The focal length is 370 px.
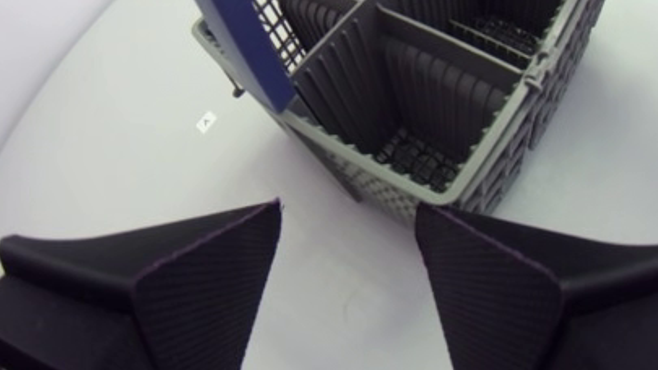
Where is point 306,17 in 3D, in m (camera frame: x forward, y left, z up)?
(0.191, 0.014, 0.093)

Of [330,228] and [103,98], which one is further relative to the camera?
[103,98]

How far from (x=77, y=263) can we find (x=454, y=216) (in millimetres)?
78

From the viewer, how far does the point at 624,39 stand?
0.662 ft

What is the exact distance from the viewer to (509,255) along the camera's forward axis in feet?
0.18

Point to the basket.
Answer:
[445,31]

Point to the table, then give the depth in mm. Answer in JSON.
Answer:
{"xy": [112, 94], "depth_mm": 364}

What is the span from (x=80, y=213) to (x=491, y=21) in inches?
16.16

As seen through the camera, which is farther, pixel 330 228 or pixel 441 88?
pixel 330 228

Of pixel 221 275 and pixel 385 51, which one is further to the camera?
pixel 385 51

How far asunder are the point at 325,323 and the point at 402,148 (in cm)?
11.9

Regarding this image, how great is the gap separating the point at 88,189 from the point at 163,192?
0.12m

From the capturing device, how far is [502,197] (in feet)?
0.64

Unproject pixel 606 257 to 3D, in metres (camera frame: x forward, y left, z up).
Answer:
(0.044, -0.042, -0.013)

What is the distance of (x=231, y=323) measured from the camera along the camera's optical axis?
0.254ft

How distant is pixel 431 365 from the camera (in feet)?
0.61

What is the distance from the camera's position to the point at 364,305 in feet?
0.69

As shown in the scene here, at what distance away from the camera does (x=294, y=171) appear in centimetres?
25.6

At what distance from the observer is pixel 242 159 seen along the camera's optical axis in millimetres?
273
